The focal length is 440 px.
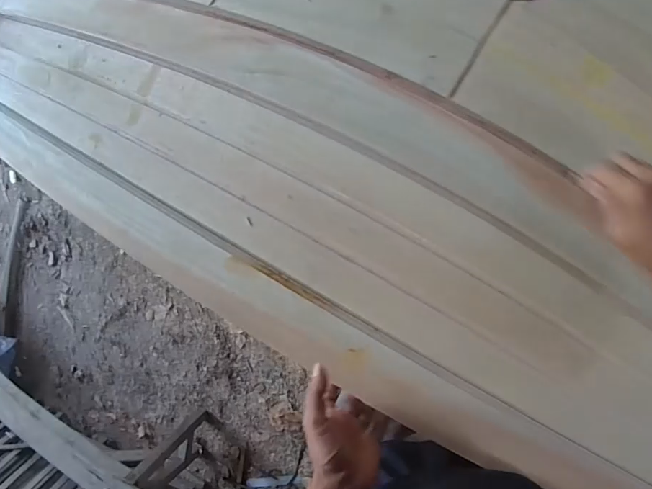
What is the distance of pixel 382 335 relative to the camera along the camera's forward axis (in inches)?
18.59

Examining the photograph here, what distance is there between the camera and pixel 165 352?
1.61 m

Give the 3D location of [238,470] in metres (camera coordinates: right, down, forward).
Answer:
(-0.376, 0.859, 1.554)

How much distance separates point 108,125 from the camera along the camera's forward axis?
1.883ft

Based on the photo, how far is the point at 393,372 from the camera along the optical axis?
0.47 m

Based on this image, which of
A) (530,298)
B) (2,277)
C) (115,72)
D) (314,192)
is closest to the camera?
(530,298)

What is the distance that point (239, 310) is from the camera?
524 mm

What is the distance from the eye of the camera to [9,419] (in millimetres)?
1344

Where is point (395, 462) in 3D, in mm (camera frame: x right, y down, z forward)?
(80, 268, 494)

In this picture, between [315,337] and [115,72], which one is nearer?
[315,337]

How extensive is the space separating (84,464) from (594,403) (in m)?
1.45

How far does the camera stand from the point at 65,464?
1.22 m

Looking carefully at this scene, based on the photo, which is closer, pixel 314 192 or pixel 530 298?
pixel 530 298

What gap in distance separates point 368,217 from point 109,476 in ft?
4.03

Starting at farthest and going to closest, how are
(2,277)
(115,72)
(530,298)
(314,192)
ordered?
(2,277) > (115,72) > (314,192) > (530,298)

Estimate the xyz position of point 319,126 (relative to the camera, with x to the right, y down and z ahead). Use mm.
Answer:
(-10, -132, 484)

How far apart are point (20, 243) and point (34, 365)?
2.038ft

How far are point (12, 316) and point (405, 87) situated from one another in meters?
2.30

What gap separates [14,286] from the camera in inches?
73.36

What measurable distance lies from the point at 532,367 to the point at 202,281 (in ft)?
1.32

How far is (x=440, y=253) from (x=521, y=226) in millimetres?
90

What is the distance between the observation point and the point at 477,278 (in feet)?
1.45
